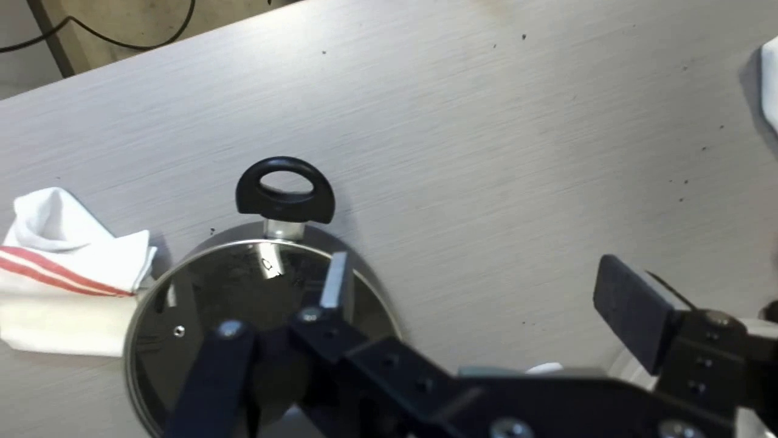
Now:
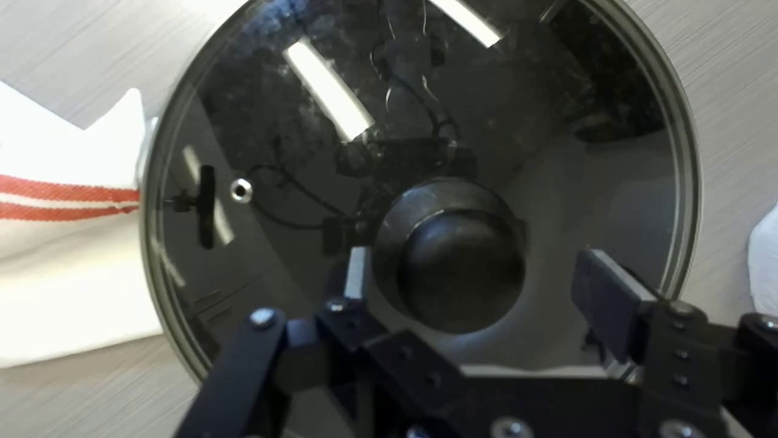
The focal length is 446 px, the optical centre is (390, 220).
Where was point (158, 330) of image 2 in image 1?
[117, 353]
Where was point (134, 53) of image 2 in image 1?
[154, 201]
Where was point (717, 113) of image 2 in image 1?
[481, 318]
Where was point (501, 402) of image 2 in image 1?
on the gripper
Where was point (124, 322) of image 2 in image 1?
[99, 343]
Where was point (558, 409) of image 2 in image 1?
on the gripper
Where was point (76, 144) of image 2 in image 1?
[106, 251]
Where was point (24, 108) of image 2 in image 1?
[81, 217]
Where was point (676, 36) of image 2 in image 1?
[465, 272]
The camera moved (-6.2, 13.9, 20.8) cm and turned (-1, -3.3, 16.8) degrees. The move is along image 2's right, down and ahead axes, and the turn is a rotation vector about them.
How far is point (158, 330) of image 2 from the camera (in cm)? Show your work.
In image 1: (117, 353)
Lens distortion: small
Corrected for the turn = (117, 353) rotated by (1, 3.3, -16.8) degrees = (199, 408)
Parallax in y = 408 - 330 = 78 px
Pixels from centre = 408 - 220 = 188 px
Depth = (focal length * move down - pixels from centre * move ahead) / parallax = (446 * 13.9 - 188 * 20.8) / 78 = (6199.4 - 3910.4) / 78 = 2289 / 78 = 29.3 cm
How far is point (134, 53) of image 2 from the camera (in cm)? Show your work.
In image 1: (154, 201)
Lens distortion: small
Corrected for the turn = (154, 201) rotated by (1, 3.3, -16.8) degrees = (189, 257)
Parallax in y = 257 - 53 = 204 px
Pixels from centre = 257 - 220 = 37 px
Depth = (focal length * move down - pixels from centre * move ahead) / parallax = (446 * 13.9 - 37 * 20.8) / 204 = (6199.4 - 769.6) / 204 = 5429.8 / 204 = 26.6 cm
